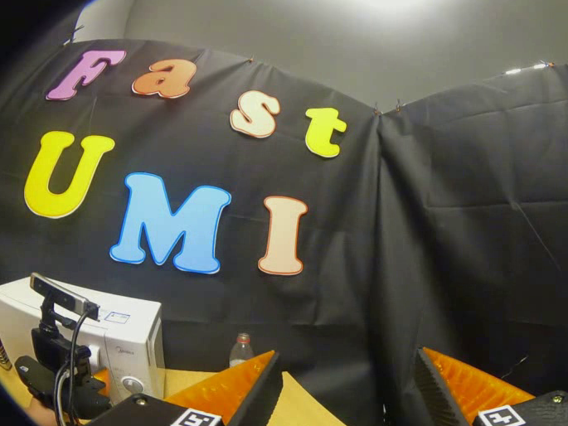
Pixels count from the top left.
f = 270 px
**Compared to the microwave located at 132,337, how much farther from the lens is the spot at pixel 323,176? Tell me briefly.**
Around 67.0 cm, I think.

